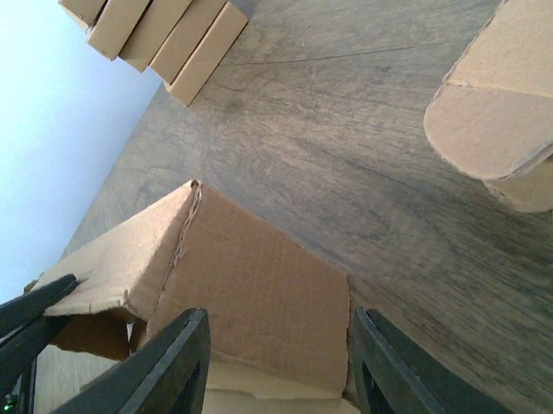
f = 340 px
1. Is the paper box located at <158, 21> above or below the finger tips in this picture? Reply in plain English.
In the picture, the paper box located at <158, 21> is above the finger tips.
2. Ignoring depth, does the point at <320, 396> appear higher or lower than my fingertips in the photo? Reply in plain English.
The point at <320, 396> is lower in the photo.
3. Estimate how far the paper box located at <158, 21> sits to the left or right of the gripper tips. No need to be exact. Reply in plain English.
The lateral move that lines the hand up with the paper box located at <158, 21> is 138mm to the left.
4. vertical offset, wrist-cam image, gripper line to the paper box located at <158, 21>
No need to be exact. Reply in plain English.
In the gripper's frame, the paper box located at <158, 21>'s up/down displacement from the approach line is 101mm up.
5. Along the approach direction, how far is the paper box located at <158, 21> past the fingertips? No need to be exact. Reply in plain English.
Depth-wise, along the approach, the paper box located at <158, 21> lies in front of the fingers by 357mm.
